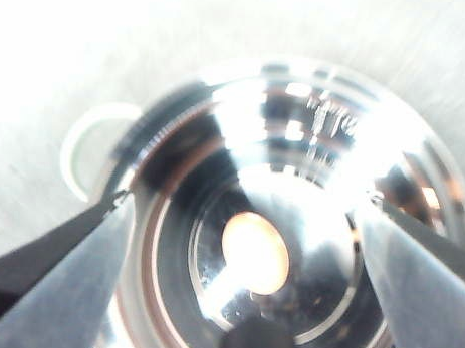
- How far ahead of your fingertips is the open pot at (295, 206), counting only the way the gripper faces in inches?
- around 7.9 inches
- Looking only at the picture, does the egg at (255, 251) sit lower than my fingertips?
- yes
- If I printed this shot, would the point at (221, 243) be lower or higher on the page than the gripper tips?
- lower
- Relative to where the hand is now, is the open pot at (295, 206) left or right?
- right
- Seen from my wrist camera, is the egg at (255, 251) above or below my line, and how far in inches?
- 6.4 inches down
